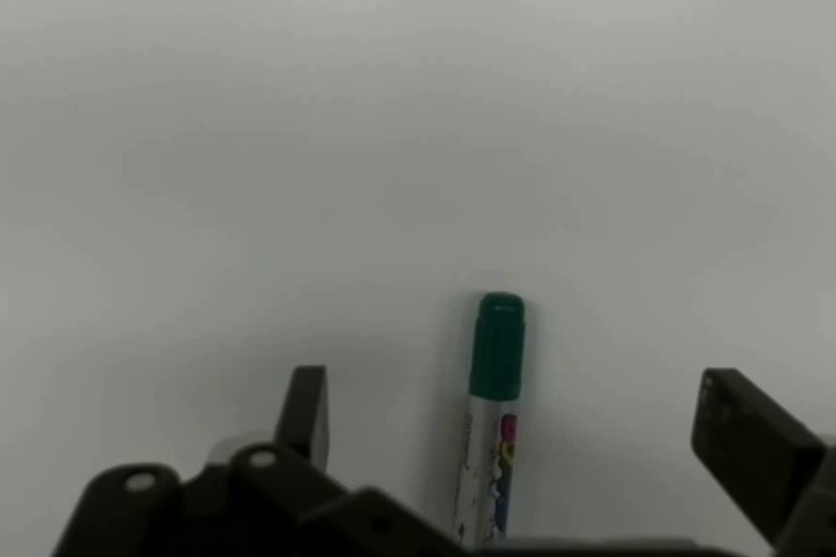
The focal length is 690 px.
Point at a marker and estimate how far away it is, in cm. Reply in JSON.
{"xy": [494, 390], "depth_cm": 22.4}
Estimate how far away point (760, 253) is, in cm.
23.2
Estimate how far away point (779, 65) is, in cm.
22.1
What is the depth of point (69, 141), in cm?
21.9
